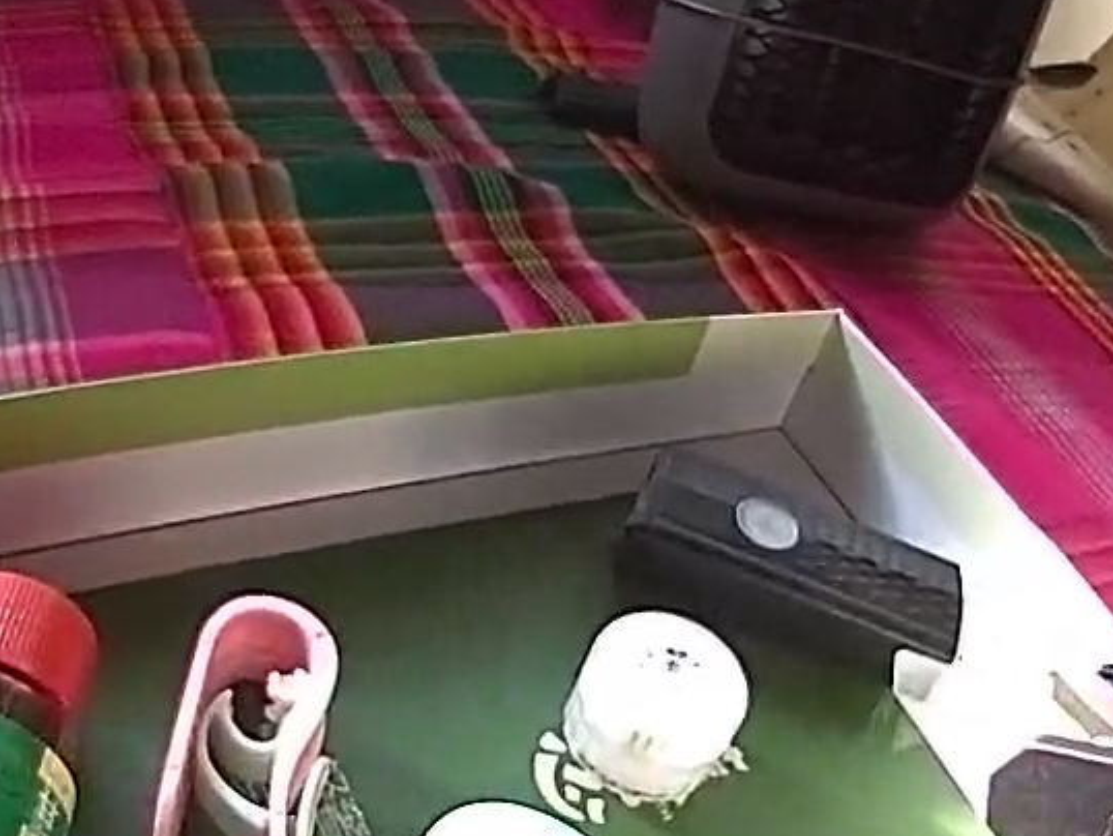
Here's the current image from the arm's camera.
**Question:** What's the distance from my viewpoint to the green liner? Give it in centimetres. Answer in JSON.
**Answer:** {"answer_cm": 21.9}

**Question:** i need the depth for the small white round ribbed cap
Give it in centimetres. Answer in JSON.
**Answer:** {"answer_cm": 19.9}

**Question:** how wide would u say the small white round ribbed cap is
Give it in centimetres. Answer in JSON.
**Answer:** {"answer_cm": 2.8}

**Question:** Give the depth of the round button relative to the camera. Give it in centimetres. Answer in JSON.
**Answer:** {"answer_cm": 23.0}

